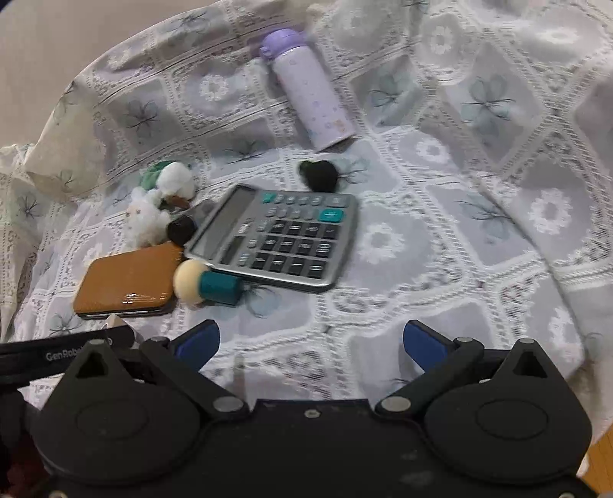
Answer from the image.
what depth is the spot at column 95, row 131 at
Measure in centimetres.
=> 34.5
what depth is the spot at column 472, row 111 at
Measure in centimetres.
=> 24.5
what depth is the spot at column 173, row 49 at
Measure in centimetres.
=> 30.1
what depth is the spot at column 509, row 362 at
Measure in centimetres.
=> 6.6
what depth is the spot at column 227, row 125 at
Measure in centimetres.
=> 37.4
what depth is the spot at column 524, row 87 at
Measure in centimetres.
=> 17.3
